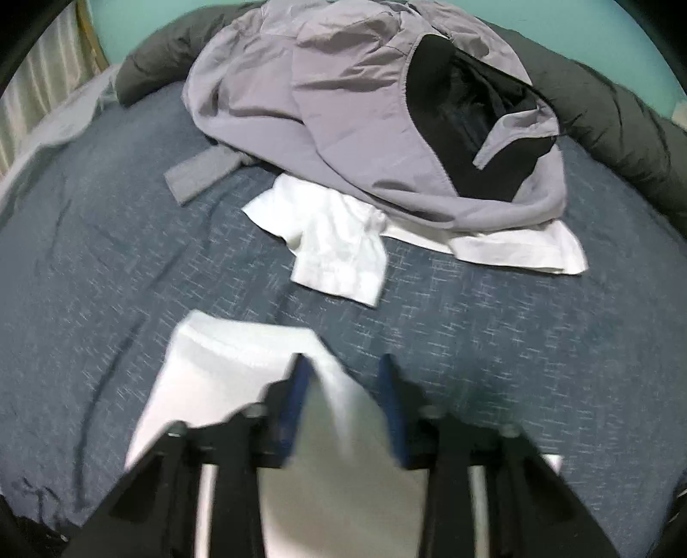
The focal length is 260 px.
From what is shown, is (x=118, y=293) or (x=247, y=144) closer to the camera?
(x=118, y=293)

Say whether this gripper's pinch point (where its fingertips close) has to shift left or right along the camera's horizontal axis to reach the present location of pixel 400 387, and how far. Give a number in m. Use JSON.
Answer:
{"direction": "right", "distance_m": 0.021}

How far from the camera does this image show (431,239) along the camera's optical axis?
0.601ft

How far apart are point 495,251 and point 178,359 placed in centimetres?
22.1

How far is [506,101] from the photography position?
190mm

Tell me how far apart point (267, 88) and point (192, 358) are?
291 millimetres

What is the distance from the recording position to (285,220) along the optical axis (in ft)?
0.591

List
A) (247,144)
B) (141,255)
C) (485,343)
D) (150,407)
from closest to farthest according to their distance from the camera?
(150,407) < (485,343) < (141,255) < (247,144)

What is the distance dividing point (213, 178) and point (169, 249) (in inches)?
3.28

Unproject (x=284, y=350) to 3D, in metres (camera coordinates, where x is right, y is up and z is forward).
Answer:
(-0.030, -0.027, 0.132)

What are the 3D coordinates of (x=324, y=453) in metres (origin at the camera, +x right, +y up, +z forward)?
(-0.009, -0.075, 0.113)

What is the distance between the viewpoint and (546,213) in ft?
0.544

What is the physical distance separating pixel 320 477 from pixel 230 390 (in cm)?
6.3

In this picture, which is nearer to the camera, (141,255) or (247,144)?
(141,255)

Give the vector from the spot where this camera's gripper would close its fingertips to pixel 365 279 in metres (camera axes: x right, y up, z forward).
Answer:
(0.013, 0.048, 0.036)

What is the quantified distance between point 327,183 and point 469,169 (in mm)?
120

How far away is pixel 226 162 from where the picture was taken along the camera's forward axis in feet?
0.734

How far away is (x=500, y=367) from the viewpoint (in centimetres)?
14.4

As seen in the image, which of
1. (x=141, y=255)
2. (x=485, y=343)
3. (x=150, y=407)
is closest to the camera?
(x=150, y=407)

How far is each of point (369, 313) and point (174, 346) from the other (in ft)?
0.398

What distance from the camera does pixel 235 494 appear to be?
4.6cm

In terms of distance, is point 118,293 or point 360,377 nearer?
point 360,377

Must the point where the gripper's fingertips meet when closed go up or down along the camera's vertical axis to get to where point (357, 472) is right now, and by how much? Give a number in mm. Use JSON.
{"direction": "down", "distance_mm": 49}

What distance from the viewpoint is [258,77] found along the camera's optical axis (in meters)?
0.231

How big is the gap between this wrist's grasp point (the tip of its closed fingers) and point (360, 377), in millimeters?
21

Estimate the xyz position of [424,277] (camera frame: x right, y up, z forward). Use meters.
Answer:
(0.056, 0.014, 0.174)

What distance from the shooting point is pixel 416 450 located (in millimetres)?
67
